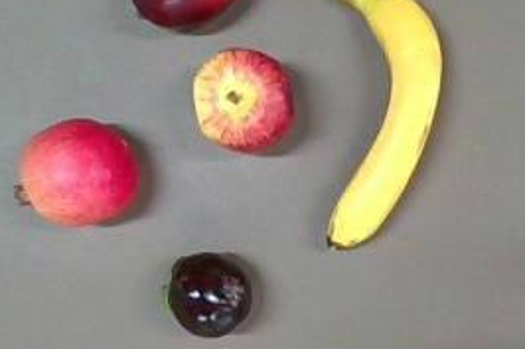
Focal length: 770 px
[INFO] the speckled red apple located at [243, 105] width: 64 mm
[INFO] gripper opening for the small dark round fruit located at [208, 290]: 60 mm
[INFO] depth reading for the banana: 520 mm
